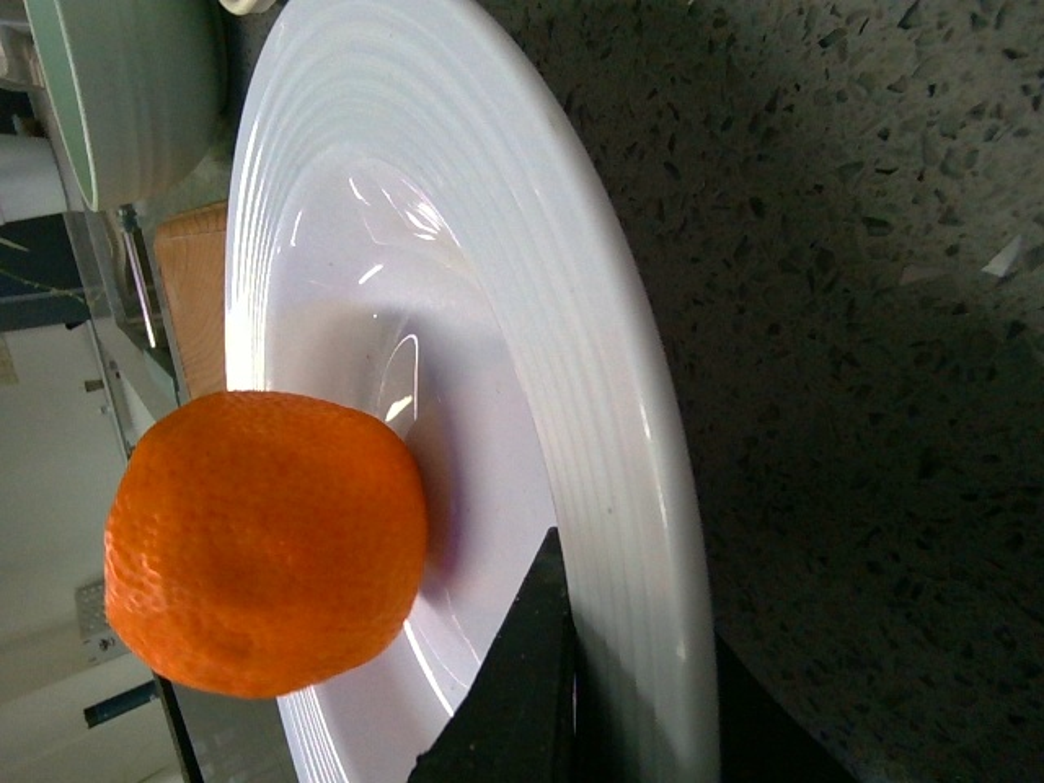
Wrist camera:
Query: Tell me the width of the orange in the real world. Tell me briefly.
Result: Around 65 millimetres across.
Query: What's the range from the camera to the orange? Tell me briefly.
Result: The camera is 131 millimetres from the orange.
